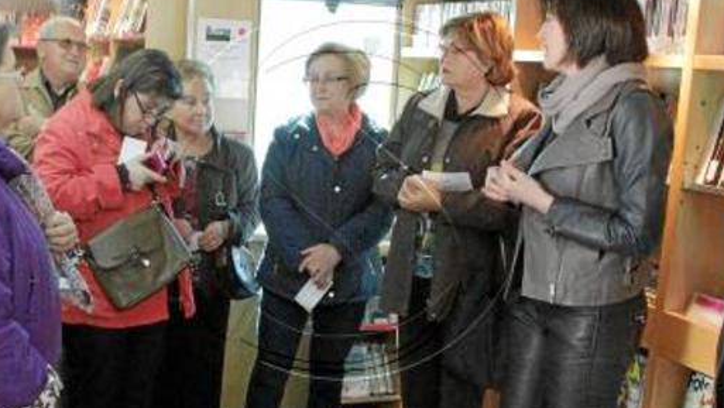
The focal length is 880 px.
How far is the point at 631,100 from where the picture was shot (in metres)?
1.62

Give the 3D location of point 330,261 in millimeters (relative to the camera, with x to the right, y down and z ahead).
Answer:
(-72, 134, 2050)

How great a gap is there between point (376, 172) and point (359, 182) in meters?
0.05

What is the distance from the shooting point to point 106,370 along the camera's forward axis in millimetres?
2016

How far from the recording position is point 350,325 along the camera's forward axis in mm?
2155

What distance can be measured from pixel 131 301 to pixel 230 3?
72cm

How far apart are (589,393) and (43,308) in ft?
3.30

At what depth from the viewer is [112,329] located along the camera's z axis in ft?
6.55

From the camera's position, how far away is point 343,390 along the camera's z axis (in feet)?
7.70

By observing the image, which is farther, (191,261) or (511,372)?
(191,261)

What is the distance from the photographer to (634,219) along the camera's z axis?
1.61m

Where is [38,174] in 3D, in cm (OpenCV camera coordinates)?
(-70, -6, 188)

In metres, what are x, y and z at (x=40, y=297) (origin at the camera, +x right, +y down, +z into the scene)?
(-0.49, 0.14, 1.32)

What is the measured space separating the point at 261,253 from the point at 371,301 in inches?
11.7

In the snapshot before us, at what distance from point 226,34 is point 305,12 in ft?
0.68

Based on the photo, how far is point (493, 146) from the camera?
1.86 meters

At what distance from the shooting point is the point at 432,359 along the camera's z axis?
2.10 meters

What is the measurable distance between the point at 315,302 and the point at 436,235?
1.23 feet

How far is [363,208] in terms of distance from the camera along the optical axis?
2000mm

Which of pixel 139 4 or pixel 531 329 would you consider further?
pixel 139 4
